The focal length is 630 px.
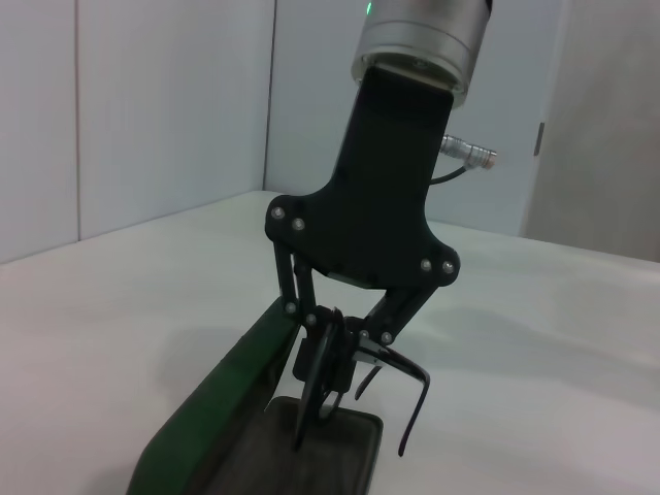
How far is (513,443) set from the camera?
1.208 feet

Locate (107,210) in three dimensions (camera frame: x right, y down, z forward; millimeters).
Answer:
(-226, -42, 663)

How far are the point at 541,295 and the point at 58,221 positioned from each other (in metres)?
0.48

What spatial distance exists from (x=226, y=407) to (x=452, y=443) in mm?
178

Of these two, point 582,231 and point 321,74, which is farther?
point 582,231

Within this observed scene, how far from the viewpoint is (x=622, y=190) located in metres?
1.85

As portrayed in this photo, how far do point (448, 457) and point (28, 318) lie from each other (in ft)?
1.02

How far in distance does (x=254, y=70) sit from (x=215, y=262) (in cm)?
38.0

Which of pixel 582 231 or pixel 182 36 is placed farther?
pixel 582 231

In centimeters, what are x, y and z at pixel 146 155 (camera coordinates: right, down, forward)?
(-19.7, -10.7, 70.5)

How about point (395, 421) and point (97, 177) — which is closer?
point (395, 421)

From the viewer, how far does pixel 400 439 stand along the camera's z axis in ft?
1.18

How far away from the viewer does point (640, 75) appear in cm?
177.5

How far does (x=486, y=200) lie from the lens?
2.842ft

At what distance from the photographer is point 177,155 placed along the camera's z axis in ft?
2.50

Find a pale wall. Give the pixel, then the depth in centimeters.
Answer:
(155, 102), 70.1 centimeters

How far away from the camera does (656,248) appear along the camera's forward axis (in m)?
1.87

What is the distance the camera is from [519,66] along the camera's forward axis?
81.4 centimetres

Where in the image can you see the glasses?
(312,402)
